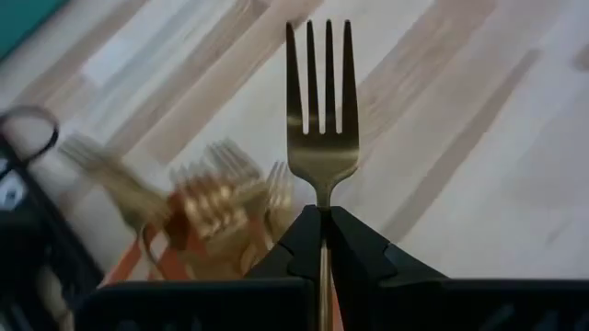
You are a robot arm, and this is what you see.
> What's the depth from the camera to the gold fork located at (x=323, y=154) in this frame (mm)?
115
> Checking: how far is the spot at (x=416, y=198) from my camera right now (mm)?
225
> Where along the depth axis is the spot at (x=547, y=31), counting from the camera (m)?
0.244
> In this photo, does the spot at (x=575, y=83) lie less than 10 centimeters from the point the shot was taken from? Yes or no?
No
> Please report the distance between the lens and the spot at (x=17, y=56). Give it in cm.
35.8
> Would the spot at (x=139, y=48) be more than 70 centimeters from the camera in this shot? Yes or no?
No
